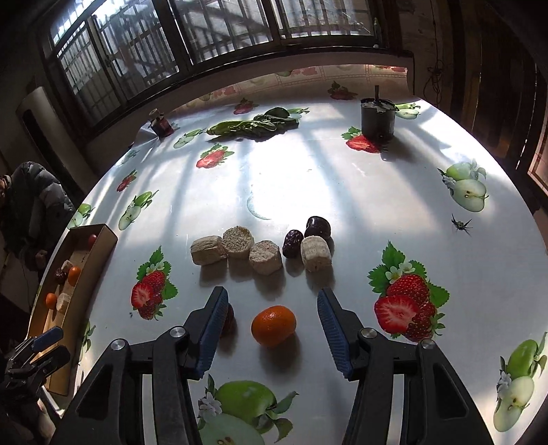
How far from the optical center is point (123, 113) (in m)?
1.179

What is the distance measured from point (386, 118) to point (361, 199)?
0.160m

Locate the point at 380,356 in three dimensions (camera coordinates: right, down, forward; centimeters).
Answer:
(3.9, 4.8, 5.8)

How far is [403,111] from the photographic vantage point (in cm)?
35.2

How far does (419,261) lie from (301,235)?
11.6cm

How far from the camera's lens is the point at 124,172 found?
0.485 m

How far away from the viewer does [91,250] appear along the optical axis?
8.97 inches

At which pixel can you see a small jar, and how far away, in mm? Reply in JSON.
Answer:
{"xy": [160, 123], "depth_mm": 557}

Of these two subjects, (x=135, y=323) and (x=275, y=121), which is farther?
(x=275, y=121)

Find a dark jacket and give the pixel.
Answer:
(30, 198)

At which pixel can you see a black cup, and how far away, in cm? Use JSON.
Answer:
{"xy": [376, 117], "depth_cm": 26.7}

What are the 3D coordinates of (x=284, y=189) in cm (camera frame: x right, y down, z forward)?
(1.3, -4.1, 26.1)

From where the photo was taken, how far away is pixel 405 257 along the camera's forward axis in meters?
0.166

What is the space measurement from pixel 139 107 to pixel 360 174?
1.573m

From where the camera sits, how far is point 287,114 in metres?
0.399

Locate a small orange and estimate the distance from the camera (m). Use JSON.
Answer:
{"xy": [273, 325], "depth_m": 0.131}

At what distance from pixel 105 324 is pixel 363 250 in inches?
12.42

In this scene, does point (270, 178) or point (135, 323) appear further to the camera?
point (270, 178)

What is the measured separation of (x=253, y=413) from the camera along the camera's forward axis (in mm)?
109

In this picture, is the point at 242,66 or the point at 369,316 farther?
the point at 242,66

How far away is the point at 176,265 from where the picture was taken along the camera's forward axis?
219 mm

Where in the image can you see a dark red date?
(228, 318)
